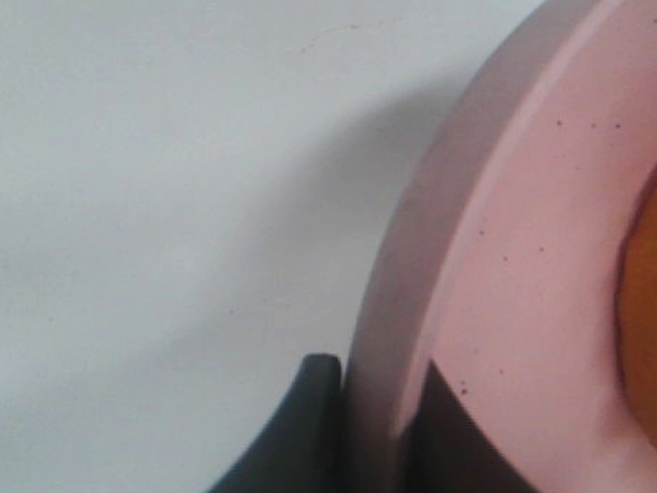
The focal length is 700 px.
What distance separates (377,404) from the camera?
0.093m

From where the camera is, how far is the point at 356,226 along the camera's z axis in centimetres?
24.7

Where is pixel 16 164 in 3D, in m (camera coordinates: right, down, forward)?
(-0.079, -0.021, 0.185)

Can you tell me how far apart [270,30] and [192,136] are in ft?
0.136

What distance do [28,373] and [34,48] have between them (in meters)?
0.085

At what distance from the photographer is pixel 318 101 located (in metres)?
0.231

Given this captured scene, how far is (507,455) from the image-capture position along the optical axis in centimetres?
14.3

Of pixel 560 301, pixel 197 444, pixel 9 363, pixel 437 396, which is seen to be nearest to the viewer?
pixel 437 396

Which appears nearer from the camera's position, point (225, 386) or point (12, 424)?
point (12, 424)

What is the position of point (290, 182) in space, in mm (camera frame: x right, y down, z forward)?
(-12, -21, 229)

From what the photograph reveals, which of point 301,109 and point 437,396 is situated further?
point 301,109

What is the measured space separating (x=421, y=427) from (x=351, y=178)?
15.7 centimetres

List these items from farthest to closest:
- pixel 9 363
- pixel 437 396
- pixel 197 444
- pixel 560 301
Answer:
pixel 197 444, pixel 9 363, pixel 560 301, pixel 437 396

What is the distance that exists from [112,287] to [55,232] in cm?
2.2

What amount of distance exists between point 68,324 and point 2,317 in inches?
0.65

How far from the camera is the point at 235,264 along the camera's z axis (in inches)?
8.79

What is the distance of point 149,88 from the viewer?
7.88 inches

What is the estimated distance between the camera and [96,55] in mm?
191

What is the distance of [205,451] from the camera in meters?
0.227

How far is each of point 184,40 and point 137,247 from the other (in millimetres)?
61

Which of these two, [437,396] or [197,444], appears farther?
[197,444]

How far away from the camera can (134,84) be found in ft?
0.649

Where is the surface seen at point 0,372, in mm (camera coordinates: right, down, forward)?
(-84, 32, 190)
